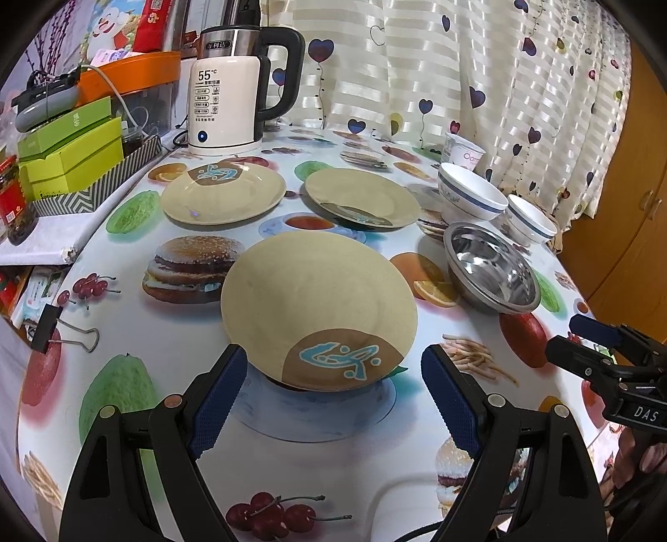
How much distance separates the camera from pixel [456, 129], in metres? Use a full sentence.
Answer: The estimated depth of pixel [456, 129] from the camera is 0.600 m.
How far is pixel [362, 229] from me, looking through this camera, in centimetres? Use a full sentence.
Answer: Pixel [362, 229] appears at a camera distance of 28.2 cm.
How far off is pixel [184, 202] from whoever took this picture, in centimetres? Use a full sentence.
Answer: The distance between the lens and pixel [184, 202] is 24.7 cm.
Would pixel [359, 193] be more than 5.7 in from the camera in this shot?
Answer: Yep
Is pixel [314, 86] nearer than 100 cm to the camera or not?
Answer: Yep
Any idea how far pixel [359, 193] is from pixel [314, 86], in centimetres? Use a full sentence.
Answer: Pixel [314, 86] lies at a distance from pixel [359, 193] of about 40.2 cm.
